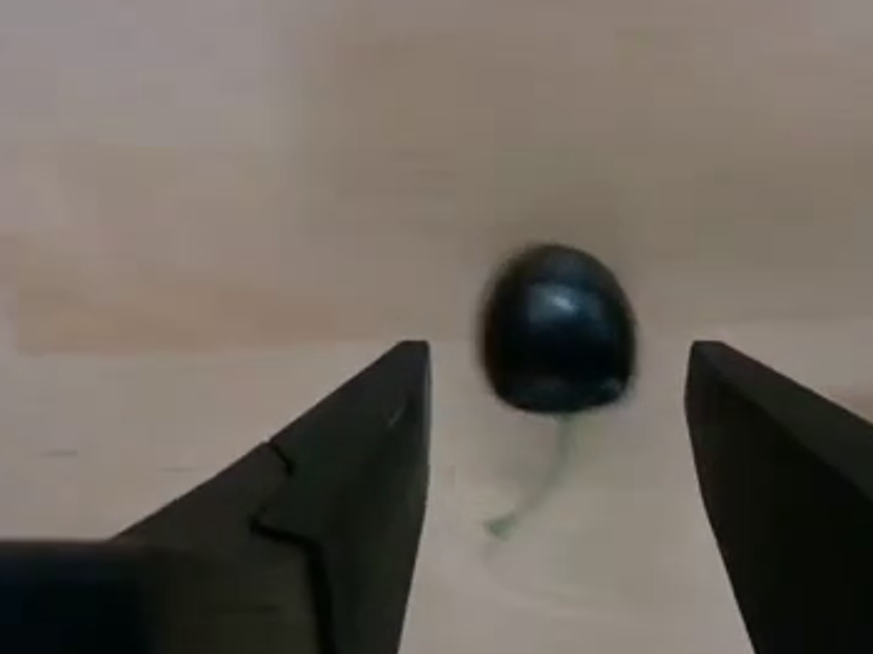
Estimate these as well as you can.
1. What's the grasp width for the small dark berry? Use centimetres. Number only.
2.4
2. I want to know how far the small dark berry is from the camera. Use centimetres. Number only.
11.9
